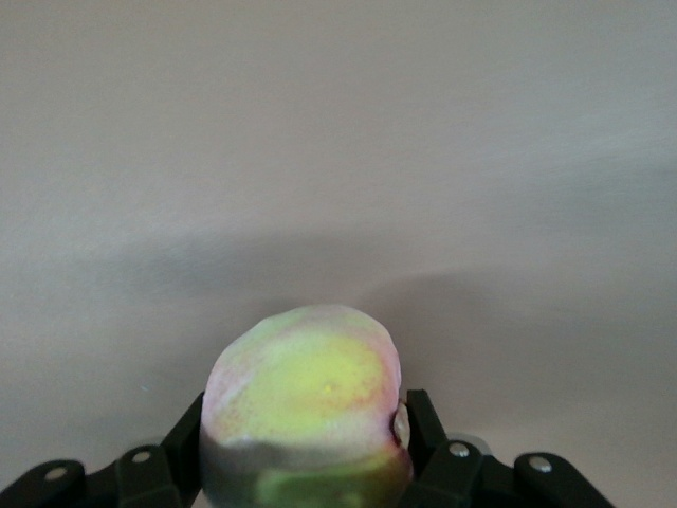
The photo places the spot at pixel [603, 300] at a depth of 19.0 centimetres.
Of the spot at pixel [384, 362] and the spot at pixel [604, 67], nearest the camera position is the spot at pixel [384, 362].
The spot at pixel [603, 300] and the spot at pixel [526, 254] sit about 4.1 centimetres from each other.
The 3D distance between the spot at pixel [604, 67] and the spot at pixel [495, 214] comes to 7.9 centimetres.
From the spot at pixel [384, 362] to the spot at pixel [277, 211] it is 10.7 centimetres.
